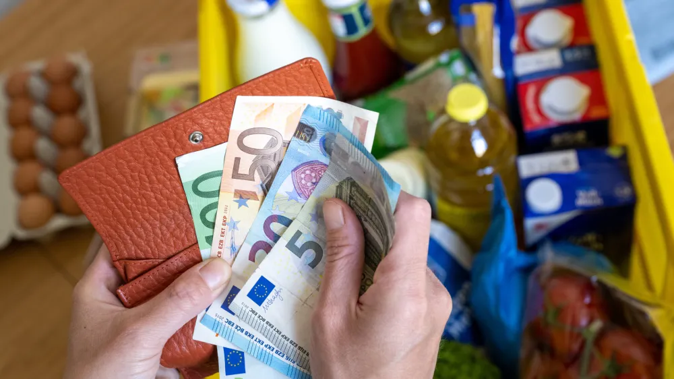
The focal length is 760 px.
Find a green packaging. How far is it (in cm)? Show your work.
Pixel: (415, 102)
Edges: (372, 146), (464, 54)
Size in pixels = √((464 − 372)² + (146 − 54)²) = 130 px
Real size ≈ 11.4 cm
Distance from the camera = focal length × real size / size in pixels = 760 × 11.4 / 130 = 66.6 cm
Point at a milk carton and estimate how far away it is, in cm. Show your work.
Pixel: (579, 200)
Edges: (517, 165), (631, 228)
Size in pixels = √((631 − 517)² + (228 − 165)²) = 130 px
Real size ≈ 10.1 cm
Distance from the camera = focal length × real size / size in pixels = 760 × 10.1 / 130 = 59.0 cm
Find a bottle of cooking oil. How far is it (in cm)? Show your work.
Pixel: (470, 161)
Edges: (473, 84), (473, 250)
Size in pixels = 250 − 84 = 166 px
Real size ≈ 13.5 cm
Distance from the camera = focal length × real size / size in pixels = 760 × 13.5 / 166 = 61.8 cm
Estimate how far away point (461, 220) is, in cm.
64.0
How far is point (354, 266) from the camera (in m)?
0.47
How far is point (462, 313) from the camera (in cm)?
63.0
